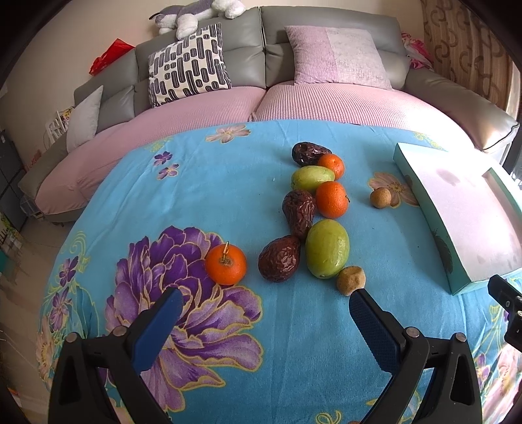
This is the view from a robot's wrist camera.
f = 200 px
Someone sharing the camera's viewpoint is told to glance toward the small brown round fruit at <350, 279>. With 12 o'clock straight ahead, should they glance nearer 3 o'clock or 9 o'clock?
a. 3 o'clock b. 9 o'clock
a. 3 o'clock
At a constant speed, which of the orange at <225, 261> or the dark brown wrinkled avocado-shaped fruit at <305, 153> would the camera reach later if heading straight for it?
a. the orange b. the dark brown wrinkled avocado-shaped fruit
b. the dark brown wrinkled avocado-shaped fruit
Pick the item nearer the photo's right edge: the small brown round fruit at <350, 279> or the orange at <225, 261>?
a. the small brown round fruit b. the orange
a. the small brown round fruit
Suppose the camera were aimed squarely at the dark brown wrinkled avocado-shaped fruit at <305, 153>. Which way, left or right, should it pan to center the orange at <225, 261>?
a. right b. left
b. left
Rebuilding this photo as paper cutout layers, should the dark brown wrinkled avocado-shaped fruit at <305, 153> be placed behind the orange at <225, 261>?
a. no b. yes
b. yes
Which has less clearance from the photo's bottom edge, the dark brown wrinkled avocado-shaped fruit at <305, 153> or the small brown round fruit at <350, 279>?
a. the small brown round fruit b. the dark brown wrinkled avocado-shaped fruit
a. the small brown round fruit
